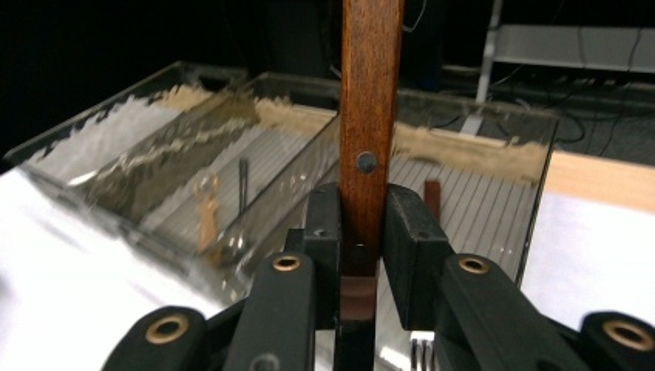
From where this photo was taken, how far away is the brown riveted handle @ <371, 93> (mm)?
It's about 80 mm away.
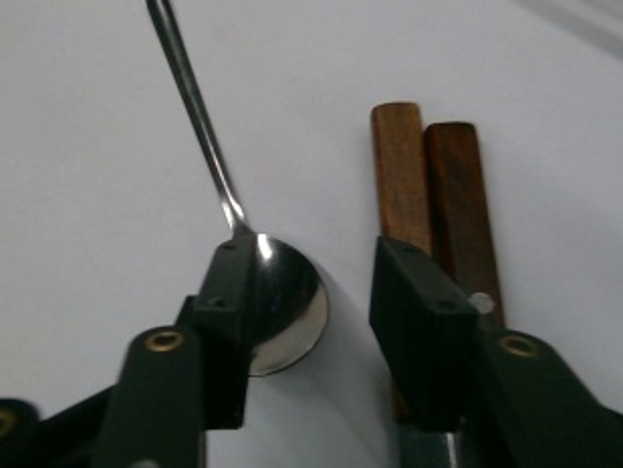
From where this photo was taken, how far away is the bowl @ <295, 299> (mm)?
It's about 114 mm away.
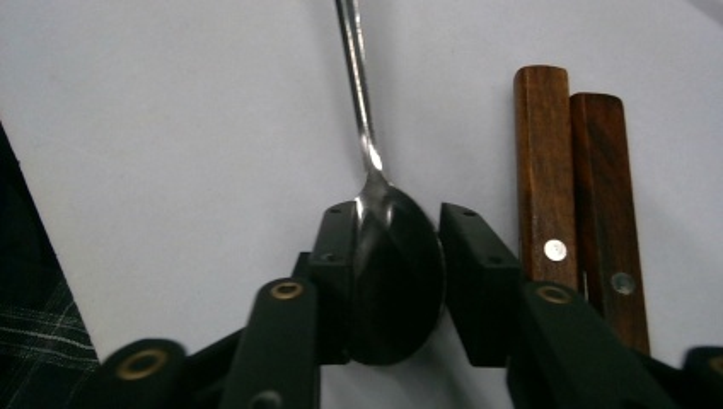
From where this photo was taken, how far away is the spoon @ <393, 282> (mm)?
It's about 84 mm away.
